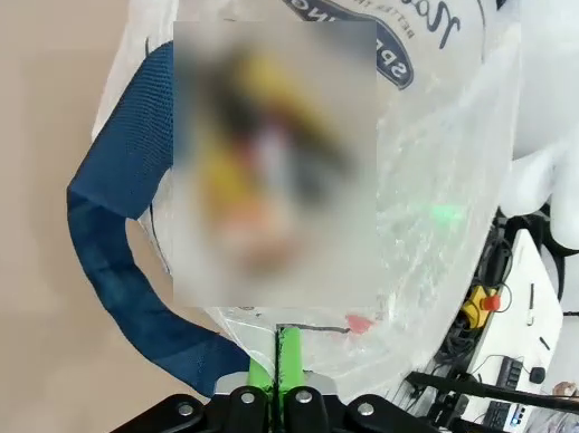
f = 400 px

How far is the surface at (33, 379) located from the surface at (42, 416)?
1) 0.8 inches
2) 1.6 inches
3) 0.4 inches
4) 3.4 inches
2
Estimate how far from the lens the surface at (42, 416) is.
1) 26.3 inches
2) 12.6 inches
2
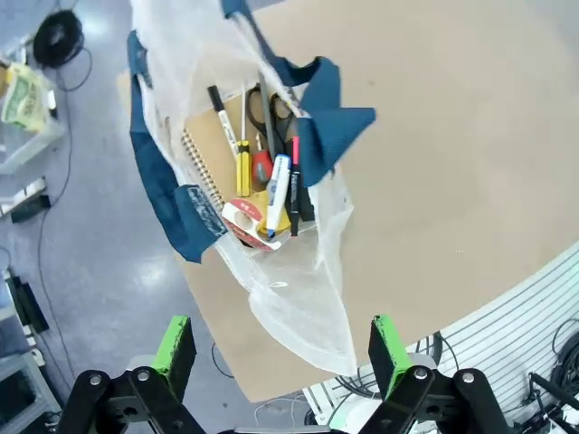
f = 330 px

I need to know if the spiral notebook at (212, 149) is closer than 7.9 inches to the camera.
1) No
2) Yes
1
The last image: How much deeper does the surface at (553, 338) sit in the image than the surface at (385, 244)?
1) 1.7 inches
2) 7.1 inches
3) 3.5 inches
2
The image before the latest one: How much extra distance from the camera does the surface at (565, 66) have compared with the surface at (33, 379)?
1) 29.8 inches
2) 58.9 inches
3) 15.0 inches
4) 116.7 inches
1
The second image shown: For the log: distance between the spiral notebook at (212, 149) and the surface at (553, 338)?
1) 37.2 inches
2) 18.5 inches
1
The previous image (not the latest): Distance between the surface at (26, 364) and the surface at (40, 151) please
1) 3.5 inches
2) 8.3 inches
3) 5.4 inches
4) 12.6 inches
2
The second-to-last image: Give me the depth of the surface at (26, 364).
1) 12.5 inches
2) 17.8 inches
1
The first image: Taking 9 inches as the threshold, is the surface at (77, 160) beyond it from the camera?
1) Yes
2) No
1
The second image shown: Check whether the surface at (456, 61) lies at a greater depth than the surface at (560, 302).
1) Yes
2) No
2
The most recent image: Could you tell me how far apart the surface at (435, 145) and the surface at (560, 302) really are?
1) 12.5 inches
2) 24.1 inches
2
